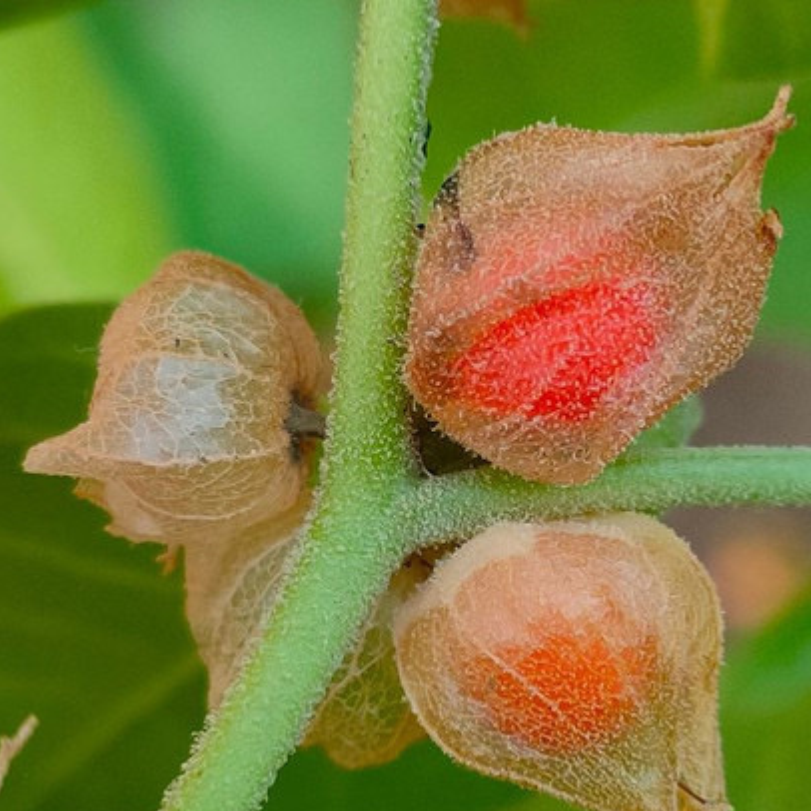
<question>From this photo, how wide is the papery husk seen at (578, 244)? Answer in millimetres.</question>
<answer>11 mm</answer>
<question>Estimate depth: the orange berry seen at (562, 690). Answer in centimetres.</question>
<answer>8.9 cm</answer>
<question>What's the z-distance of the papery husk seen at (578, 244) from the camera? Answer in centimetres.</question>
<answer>8.8 cm</answer>
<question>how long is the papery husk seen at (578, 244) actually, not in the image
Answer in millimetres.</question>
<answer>16 mm</answer>
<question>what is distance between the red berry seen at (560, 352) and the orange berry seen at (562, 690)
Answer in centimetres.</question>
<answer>1.2 cm</answer>
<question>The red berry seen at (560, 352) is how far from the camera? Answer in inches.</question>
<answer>3.5 in</answer>
